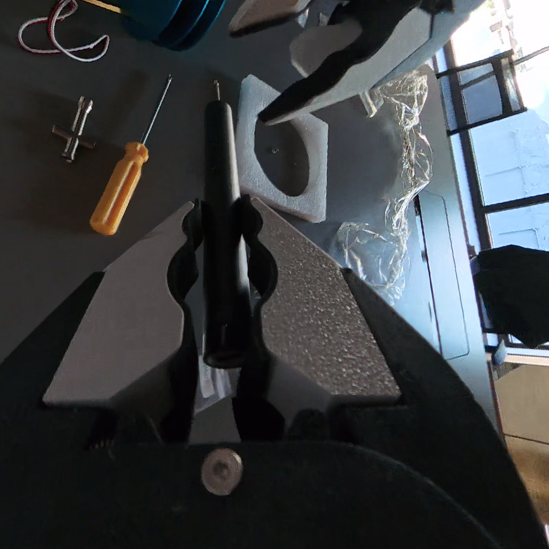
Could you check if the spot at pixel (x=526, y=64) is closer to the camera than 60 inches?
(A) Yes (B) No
B
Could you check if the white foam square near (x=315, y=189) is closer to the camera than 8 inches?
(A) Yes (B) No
B
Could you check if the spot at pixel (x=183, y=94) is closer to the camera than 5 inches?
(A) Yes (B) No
B
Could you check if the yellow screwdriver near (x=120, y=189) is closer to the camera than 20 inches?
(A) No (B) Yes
B
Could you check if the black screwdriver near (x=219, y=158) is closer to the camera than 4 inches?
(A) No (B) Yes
A
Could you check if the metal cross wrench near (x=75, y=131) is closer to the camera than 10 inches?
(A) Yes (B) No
A
